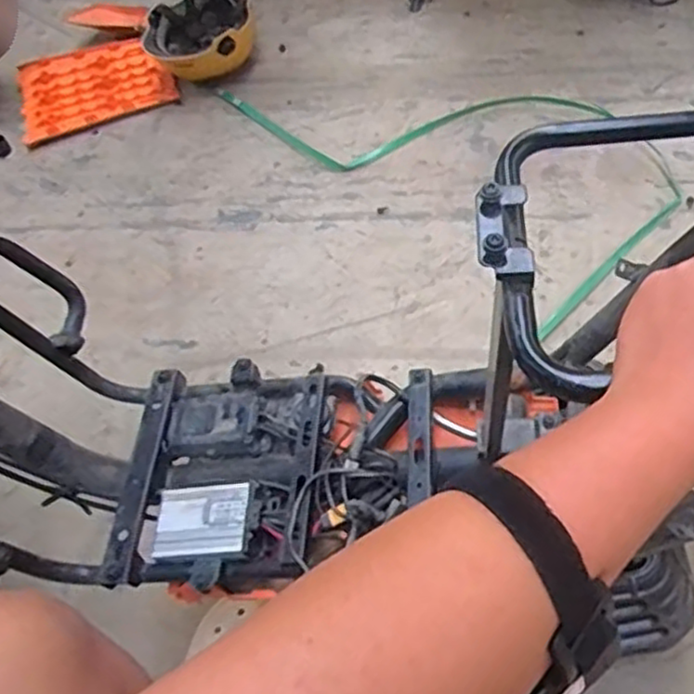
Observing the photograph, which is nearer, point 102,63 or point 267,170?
point 267,170

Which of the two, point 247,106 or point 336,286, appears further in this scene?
point 247,106

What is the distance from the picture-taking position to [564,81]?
1.435 metres

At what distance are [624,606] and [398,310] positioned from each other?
590 mm

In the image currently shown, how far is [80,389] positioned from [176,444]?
37.6 cm

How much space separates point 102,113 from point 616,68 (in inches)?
43.66

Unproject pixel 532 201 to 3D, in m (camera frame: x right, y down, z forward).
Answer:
(0.340, -0.267, 1.236)

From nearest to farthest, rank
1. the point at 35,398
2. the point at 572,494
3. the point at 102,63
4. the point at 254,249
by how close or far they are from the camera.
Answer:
the point at 572,494 < the point at 35,398 < the point at 254,249 < the point at 102,63

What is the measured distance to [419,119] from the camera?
4.630ft

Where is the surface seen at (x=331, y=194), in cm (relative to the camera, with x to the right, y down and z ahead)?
(-2.9, -29.3, 132.6)

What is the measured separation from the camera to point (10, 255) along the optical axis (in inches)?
29.45

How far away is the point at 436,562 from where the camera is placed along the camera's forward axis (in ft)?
0.856

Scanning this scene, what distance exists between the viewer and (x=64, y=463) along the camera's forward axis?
2.447 ft

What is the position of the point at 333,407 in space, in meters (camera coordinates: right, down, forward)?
(-0.013, 0.064, 0.801)

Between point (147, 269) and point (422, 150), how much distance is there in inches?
22.22

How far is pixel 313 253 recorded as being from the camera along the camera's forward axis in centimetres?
124.3

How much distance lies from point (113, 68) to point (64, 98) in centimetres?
12.8

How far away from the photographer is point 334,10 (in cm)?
164.7

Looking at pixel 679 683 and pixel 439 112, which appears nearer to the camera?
pixel 679 683

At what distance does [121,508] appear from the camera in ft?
2.486

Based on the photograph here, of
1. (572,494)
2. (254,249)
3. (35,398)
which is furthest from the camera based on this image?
(254,249)

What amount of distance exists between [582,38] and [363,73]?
512 mm

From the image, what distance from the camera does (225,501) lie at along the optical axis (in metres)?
0.743
